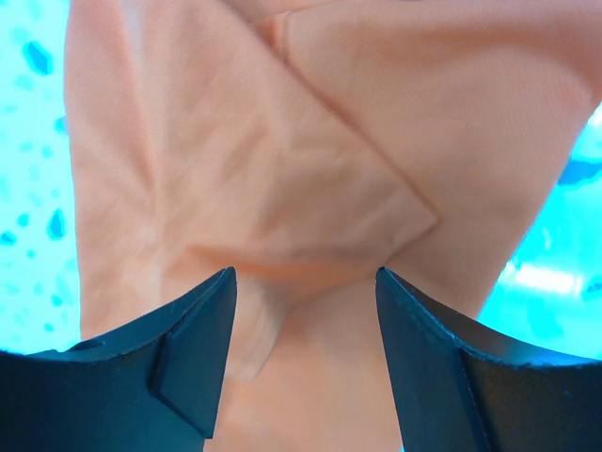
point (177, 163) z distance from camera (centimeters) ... 19.2
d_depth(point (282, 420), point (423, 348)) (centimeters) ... 13.5
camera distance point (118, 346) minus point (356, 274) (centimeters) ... -10.3
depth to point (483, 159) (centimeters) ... 14.2
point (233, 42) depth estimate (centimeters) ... 16.1
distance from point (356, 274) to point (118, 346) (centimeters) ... 12.0
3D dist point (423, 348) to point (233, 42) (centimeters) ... 14.6
